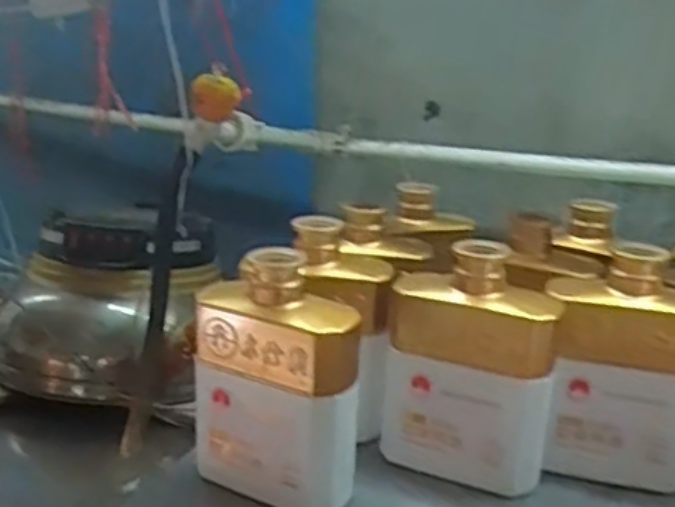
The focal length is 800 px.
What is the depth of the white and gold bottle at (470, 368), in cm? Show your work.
Edges: (470, 238), (472, 487)
True span ≈ 17.4 cm
Span in the image = √((472 - 470)² + (487 - 238)²) = 249 px
Distance from the camera = focal length × true span / span in the image = 800 × 17.4 / 249 = 55.9 cm
